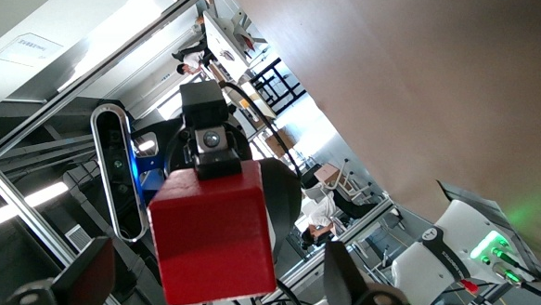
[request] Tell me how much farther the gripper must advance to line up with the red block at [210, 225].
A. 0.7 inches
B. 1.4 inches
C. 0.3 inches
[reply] A
